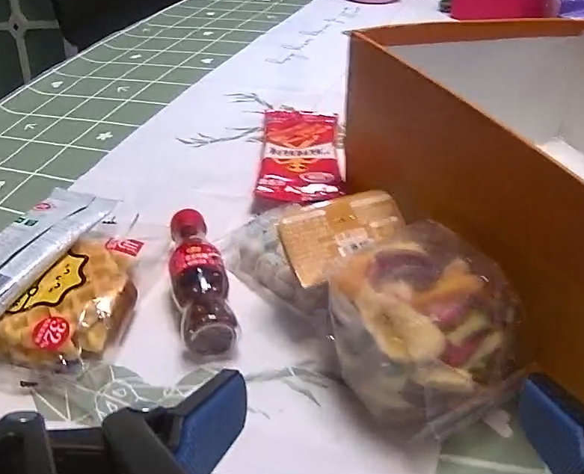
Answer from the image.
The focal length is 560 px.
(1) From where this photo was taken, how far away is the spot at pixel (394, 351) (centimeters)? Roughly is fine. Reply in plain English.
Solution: Its depth is about 21 cm.
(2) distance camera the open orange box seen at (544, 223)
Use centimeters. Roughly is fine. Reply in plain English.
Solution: It's roughly 20 cm from the lens.
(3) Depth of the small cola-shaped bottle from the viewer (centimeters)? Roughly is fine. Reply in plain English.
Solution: Approximately 28 cm.
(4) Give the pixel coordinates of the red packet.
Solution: (299, 155)
